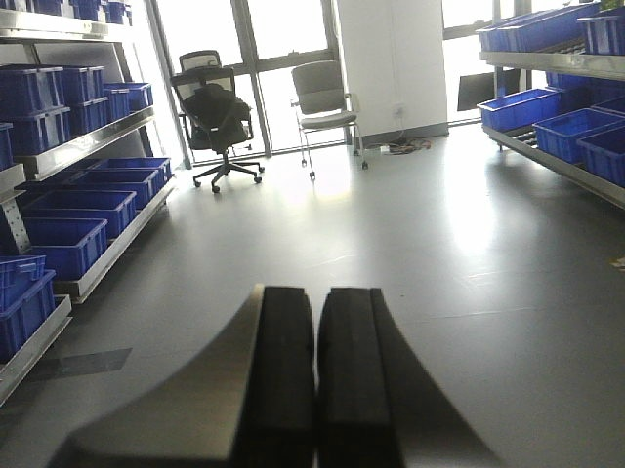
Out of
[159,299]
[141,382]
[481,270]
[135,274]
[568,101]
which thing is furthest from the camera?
[568,101]

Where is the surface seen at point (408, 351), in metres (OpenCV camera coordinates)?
(0.021, 0.028, 0.096)

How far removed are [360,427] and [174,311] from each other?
2.139 meters

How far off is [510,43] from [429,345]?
219.8 cm

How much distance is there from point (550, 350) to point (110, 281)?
2.051 meters

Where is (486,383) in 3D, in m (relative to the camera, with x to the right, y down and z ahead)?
(0.534, 0.501, 1.412)

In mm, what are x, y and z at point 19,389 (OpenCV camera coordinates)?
(-1020, 642, 1746)

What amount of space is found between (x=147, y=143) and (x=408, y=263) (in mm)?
2402

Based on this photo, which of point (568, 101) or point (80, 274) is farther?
point (568, 101)

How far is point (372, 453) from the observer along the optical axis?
0.073 m

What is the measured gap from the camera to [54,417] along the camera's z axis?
5.113 ft

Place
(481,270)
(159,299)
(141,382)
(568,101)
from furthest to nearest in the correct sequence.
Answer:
1. (568,101)
2. (159,299)
3. (481,270)
4. (141,382)

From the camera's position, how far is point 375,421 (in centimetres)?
7.4

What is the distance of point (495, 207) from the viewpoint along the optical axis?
8.745 feet

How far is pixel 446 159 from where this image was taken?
372.9 cm

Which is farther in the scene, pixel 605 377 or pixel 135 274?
pixel 135 274

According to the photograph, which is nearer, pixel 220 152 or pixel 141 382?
pixel 141 382

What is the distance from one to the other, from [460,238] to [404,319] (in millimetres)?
747

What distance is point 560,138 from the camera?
2.499 meters

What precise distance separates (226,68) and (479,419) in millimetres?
3172

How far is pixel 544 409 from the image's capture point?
4.230 ft

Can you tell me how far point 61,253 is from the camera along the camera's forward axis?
2.005 m

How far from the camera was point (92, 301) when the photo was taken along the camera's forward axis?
234.1 cm
